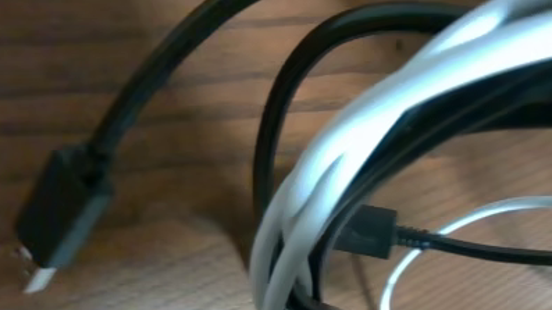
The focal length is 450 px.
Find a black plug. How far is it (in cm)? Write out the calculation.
Pixel: (71, 195)
Opposite edges: (27, 203), (85, 238)
Size in pixels = sqrt((85 - 27)**2 + (238 - 203)**2) = 68 px
True size ~ 1.7 cm
Depth = focal length * true size / size in pixels = 450 * 1.7 / 68 = 11.2 cm
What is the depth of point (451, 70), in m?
0.062
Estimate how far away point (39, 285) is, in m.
0.117
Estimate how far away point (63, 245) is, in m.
0.110
